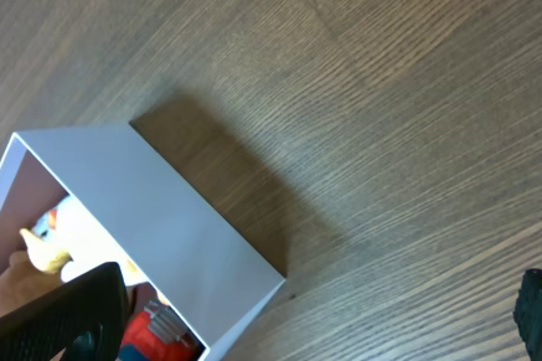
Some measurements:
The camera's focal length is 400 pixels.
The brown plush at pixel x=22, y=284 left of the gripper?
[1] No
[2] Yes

2

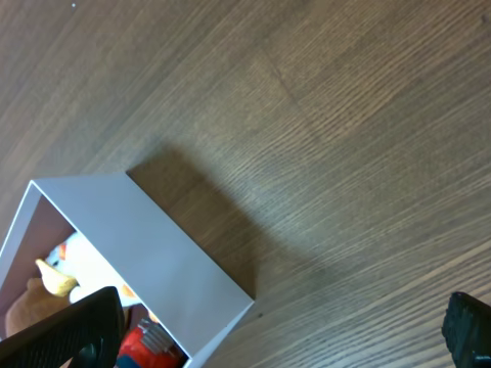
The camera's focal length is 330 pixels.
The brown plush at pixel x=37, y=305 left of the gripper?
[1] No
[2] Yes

2

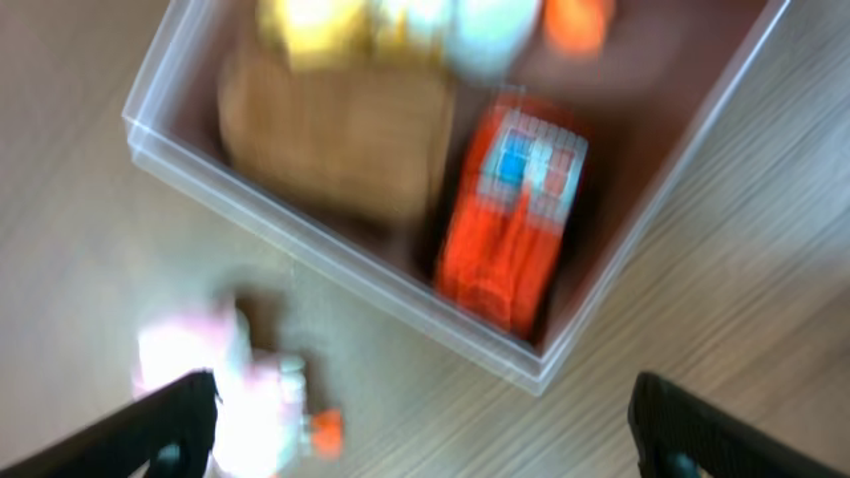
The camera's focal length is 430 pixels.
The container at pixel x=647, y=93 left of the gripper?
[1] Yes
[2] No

2

